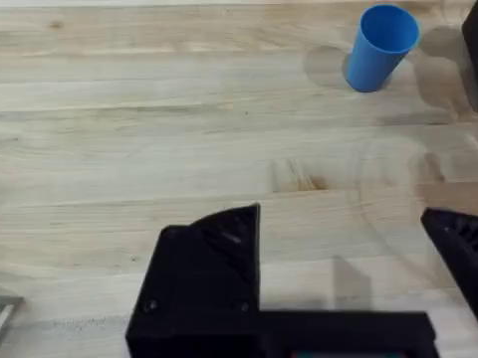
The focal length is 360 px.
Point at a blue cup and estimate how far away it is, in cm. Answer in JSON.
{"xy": [387, 38], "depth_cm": 50.3}
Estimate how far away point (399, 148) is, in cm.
51.3
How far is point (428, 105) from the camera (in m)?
0.539
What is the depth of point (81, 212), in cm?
46.1
